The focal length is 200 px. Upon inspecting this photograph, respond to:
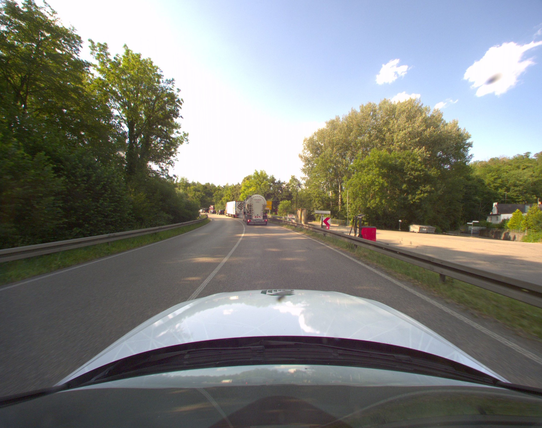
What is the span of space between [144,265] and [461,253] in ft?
52.7

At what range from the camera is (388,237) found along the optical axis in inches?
827

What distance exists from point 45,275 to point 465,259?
16467 mm

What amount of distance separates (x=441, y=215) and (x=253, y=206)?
166ft

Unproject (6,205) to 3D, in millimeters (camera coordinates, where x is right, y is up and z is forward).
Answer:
(-8444, 215, 6377)

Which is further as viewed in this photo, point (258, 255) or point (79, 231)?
point (79, 231)

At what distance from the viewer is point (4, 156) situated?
6242 millimetres

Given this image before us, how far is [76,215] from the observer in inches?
343

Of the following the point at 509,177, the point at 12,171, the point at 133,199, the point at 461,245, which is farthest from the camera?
the point at 509,177

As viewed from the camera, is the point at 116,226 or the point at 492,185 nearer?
the point at 116,226

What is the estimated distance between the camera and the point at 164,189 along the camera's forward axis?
1902 centimetres

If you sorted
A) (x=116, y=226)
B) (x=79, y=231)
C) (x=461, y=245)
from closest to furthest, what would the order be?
(x=79, y=231)
(x=116, y=226)
(x=461, y=245)

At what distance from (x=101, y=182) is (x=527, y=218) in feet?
200

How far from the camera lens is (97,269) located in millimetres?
5657

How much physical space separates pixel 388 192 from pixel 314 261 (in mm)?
45339

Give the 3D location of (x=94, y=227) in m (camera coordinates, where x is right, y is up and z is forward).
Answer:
(-8.25, -0.65, 9.29)

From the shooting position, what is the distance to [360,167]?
126 feet

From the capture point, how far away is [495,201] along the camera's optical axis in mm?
78198

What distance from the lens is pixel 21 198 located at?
263 inches

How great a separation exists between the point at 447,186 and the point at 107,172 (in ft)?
199

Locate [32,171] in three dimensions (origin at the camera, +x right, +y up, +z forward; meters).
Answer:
(-8.37, 1.42, 7.00)

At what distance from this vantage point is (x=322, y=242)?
412 inches

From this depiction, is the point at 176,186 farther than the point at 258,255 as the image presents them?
Yes
